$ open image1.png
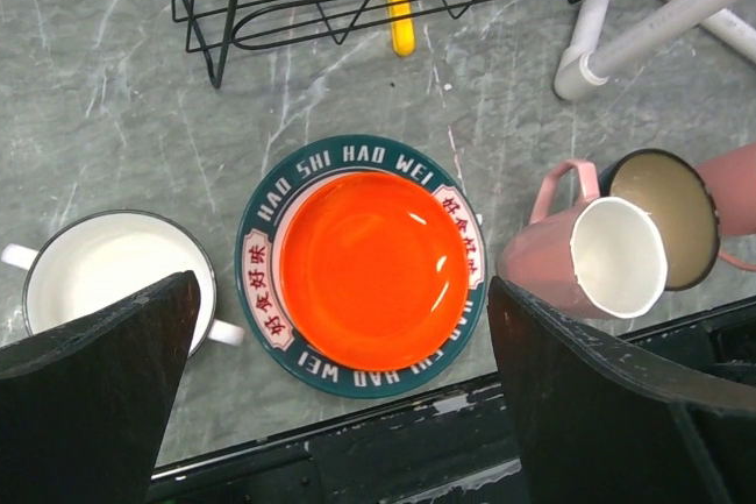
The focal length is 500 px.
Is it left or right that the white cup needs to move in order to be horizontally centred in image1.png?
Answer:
Right
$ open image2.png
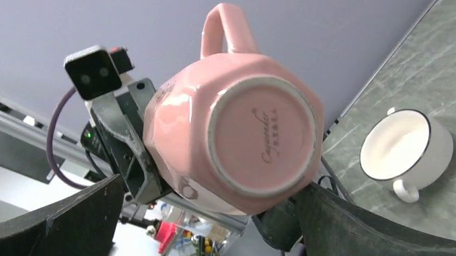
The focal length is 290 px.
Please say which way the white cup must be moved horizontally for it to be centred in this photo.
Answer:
Left
